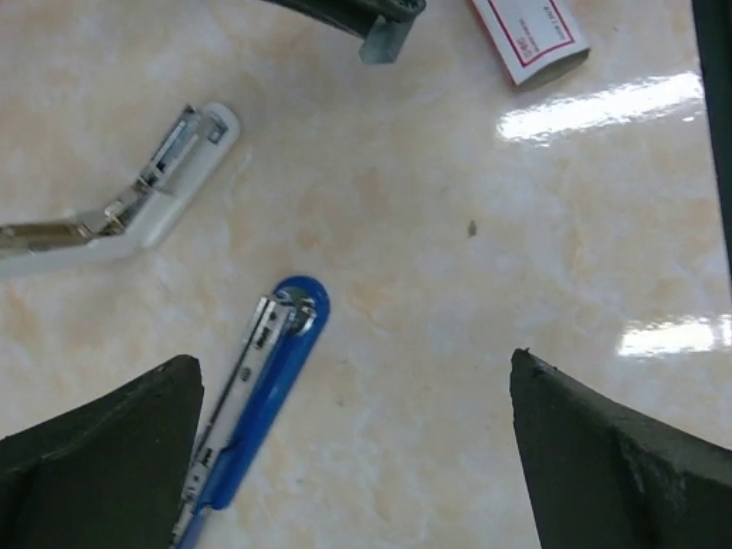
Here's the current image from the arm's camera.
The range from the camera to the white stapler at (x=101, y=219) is 32.5 cm.
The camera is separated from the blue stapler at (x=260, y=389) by 31.5 cm.
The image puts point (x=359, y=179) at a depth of 31.8 cm.
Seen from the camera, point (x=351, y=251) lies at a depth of 31.7 cm.
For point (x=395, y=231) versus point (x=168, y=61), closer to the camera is point (x=395, y=231).
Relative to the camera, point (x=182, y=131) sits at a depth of 32.5 cm.
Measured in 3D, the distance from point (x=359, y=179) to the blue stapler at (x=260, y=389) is 13.3 cm.
